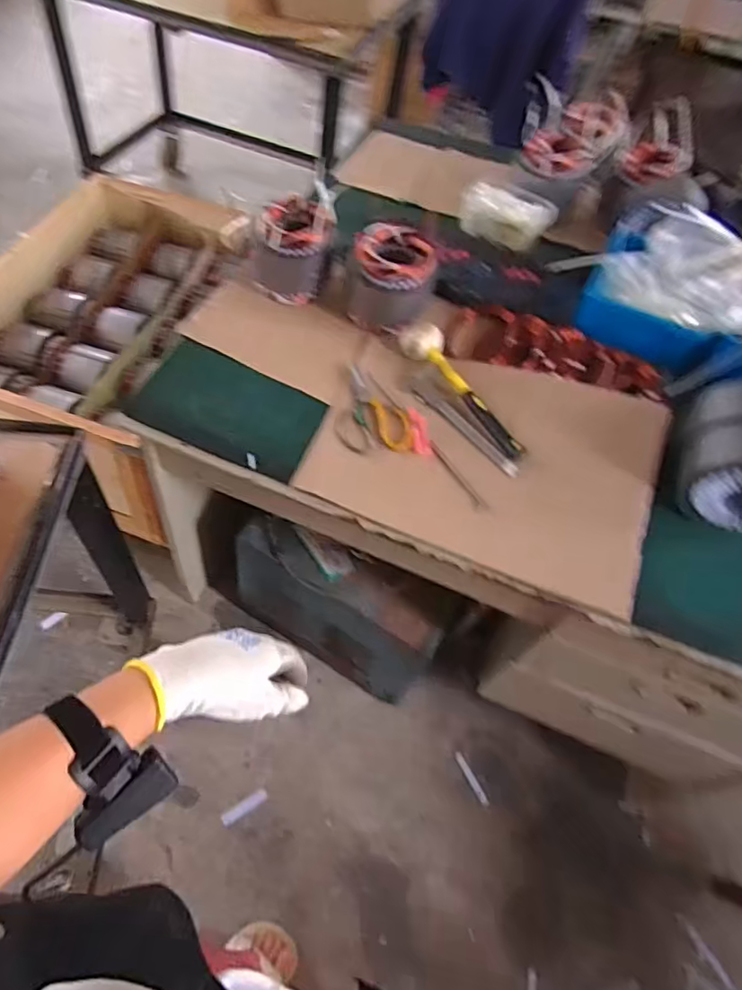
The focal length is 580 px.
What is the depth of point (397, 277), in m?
0.96
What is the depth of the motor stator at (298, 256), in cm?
104.7
